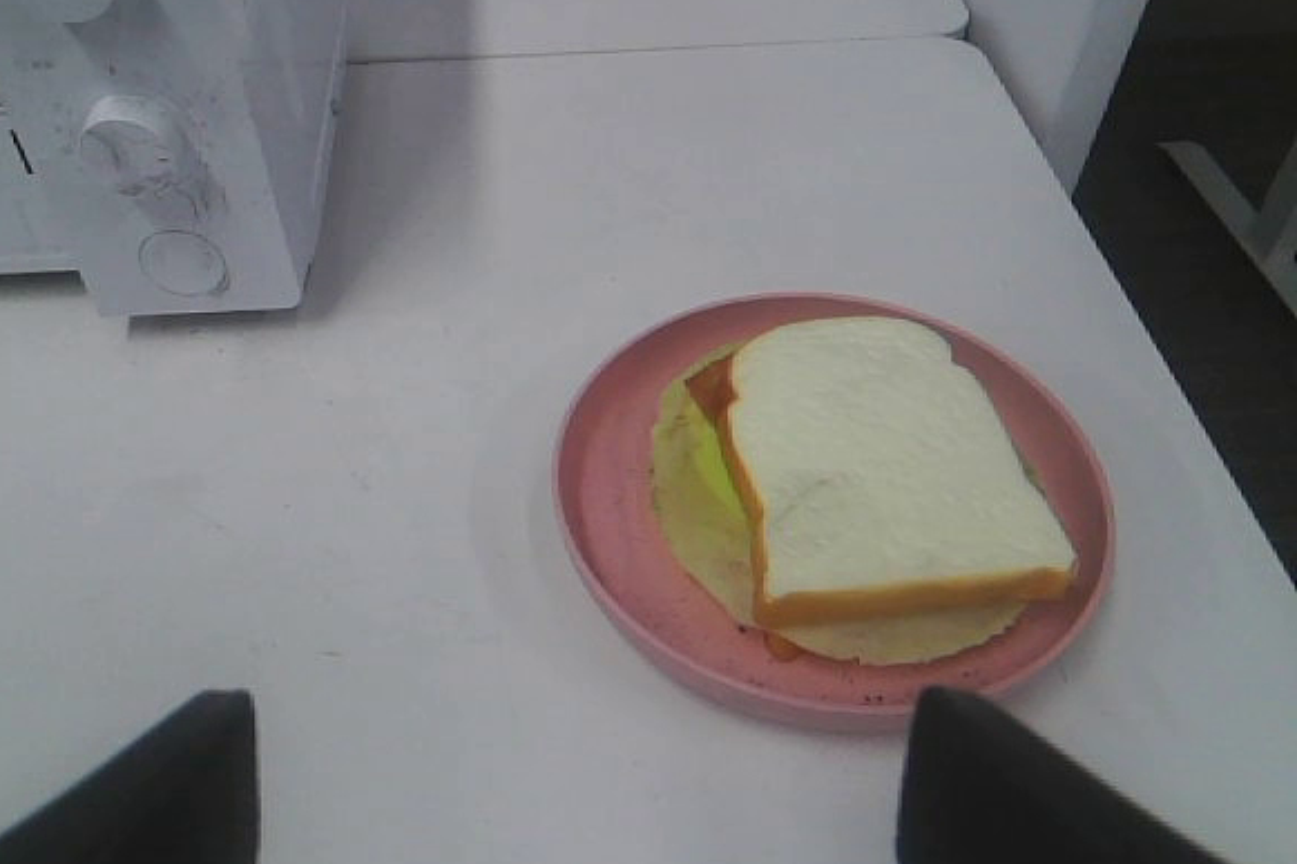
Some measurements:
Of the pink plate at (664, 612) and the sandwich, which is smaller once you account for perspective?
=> the sandwich
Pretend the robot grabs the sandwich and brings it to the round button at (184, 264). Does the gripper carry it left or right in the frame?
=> left
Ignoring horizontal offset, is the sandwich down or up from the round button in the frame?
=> down
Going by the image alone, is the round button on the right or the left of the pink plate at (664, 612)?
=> left
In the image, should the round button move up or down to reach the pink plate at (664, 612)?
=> down
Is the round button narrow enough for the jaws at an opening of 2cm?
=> no
